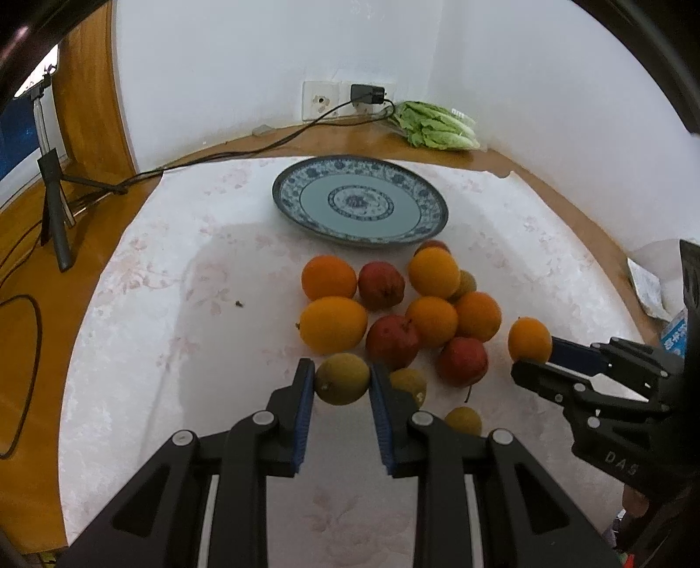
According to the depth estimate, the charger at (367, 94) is 412 millimetres from the camera.
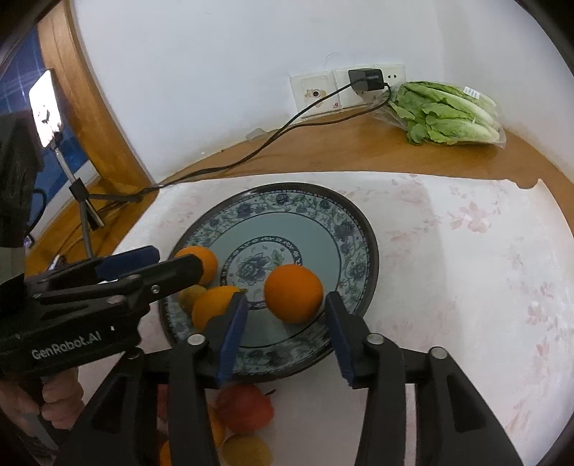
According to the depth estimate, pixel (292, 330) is 129 millimetres from the camera.
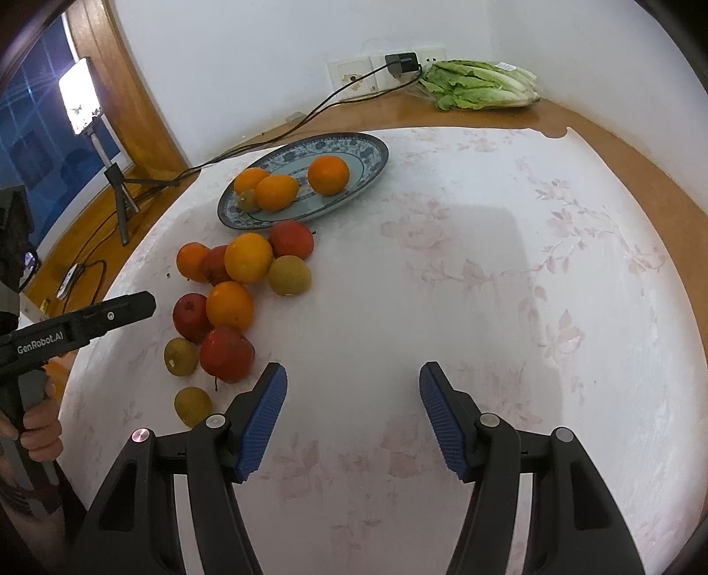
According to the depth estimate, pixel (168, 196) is 399 millimetres from the camera.
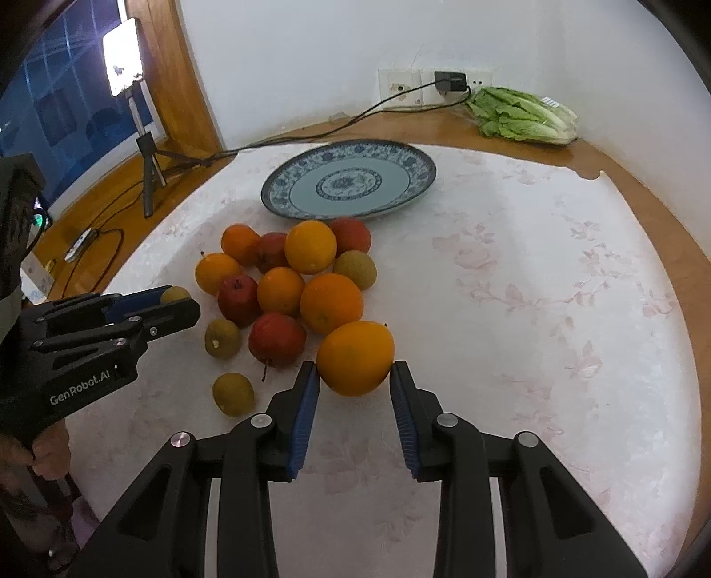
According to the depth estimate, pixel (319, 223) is 166 millimetres from the camera.
